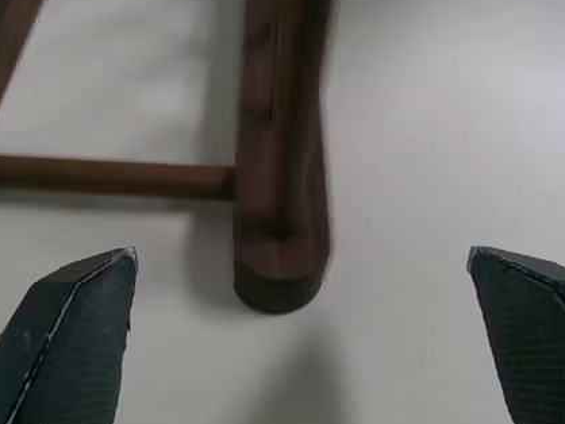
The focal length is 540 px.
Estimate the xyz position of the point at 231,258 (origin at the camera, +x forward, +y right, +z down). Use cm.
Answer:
(14.1, -1.3, 1.2)

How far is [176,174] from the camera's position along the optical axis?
0.482 feet

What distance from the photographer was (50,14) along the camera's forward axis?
0.652ft

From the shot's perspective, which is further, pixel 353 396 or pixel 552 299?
pixel 353 396

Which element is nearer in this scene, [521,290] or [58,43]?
[521,290]

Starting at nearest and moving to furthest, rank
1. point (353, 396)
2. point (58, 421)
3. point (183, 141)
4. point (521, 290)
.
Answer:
point (58, 421), point (521, 290), point (353, 396), point (183, 141)

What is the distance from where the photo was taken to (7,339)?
65 mm

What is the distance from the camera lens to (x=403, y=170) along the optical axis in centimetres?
16.1

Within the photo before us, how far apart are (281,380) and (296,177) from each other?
4.7 centimetres

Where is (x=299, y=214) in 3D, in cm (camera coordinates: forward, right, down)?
(13.2, 0.4, 0.1)

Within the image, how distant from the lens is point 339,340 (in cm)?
13.0

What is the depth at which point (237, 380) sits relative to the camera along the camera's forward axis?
4.80 inches

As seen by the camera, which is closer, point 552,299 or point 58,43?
point 552,299

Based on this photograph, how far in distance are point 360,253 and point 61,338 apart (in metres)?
0.090

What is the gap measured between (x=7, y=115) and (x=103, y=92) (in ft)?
0.102

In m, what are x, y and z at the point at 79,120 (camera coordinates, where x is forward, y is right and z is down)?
(0.167, -0.064, -0.029)

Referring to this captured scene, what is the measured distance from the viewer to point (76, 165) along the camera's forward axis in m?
0.145

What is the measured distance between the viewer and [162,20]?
19.8 centimetres

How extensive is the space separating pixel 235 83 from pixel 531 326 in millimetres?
126

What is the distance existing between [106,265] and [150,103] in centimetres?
9.6

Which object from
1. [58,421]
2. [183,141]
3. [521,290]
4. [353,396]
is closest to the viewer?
[58,421]

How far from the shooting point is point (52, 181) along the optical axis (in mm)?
144

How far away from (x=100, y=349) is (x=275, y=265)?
5.4 cm
